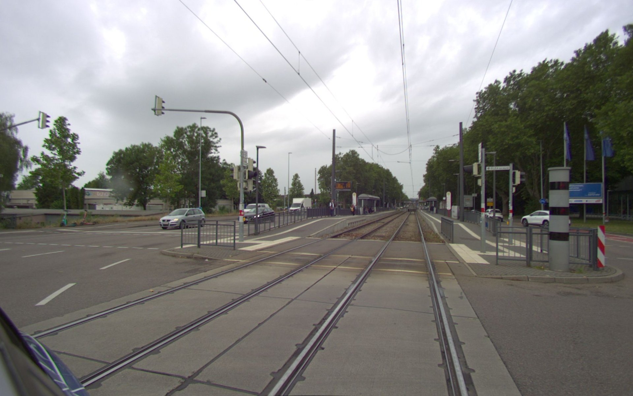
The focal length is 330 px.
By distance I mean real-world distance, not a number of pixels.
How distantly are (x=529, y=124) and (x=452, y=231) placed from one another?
34115 millimetres

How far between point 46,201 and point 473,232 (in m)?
91.8

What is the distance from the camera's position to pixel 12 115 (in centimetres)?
4509

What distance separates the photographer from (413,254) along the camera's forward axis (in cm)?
1072

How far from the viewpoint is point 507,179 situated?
55035mm

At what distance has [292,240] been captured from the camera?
48.2 ft

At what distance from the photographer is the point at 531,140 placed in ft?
123

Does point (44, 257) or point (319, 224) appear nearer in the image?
point (44, 257)

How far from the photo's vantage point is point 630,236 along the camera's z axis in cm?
2456

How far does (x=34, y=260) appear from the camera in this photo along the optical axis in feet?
30.9

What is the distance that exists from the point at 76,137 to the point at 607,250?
32.8 meters

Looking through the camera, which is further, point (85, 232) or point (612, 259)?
point (85, 232)

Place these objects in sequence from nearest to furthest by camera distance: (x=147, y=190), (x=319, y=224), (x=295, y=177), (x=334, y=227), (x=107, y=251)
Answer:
(x=107, y=251)
(x=334, y=227)
(x=319, y=224)
(x=147, y=190)
(x=295, y=177)

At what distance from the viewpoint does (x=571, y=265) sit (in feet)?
25.6

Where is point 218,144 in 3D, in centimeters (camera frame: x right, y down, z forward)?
(-1781, -967, 6256)

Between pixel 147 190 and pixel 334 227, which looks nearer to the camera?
pixel 334 227

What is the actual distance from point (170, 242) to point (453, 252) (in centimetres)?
1201

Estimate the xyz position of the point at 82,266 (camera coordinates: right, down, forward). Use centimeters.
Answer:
(-582, 172, 837)

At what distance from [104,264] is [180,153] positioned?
175 ft

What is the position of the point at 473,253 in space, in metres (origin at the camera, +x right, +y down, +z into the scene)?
(5.48, 1.86, 11.14)

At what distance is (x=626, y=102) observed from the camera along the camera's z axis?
29.8m

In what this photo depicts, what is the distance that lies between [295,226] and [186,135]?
45.1m

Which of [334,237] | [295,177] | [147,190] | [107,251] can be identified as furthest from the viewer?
[295,177]
